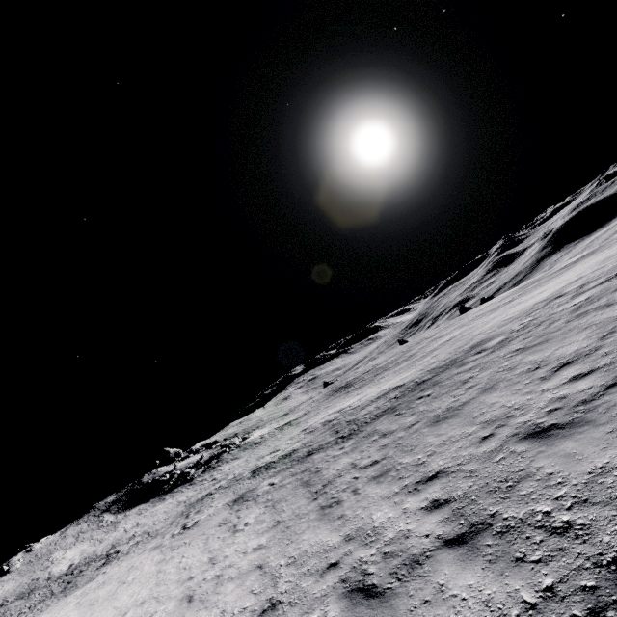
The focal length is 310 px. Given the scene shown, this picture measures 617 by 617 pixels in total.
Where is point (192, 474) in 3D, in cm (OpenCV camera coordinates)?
(-1413, 2023, 3753)

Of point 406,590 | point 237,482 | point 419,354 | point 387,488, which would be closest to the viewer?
point 406,590

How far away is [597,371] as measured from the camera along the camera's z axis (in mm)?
6254

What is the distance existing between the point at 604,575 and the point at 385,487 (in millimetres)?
5134

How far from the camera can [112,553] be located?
22.8 metres

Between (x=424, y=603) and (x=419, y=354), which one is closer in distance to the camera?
(x=424, y=603)

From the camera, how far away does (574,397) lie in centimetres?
592

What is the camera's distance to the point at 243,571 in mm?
7848

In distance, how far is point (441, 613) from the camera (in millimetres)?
3609

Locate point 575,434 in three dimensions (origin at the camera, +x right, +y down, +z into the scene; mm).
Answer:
(4280, 2020, 4953)

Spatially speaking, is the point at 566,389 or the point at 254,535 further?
the point at 254,535

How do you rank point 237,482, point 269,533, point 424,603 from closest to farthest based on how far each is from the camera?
point 424,603 → point 269,533 → point 237,482

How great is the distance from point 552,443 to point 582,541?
2046 millimetres

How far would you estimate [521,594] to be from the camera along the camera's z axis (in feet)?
10.7

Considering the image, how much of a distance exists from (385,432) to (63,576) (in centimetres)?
2929

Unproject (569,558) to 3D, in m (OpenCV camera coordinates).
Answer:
(2.78, 2.66, 3.29)

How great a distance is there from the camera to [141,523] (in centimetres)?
2834

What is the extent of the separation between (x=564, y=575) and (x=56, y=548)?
151ft

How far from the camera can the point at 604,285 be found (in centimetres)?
1141

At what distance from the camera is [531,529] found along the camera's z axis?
3.90 meters

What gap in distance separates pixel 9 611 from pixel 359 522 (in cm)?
3134

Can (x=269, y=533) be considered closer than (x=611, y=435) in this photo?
No

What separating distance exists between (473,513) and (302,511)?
621 cm
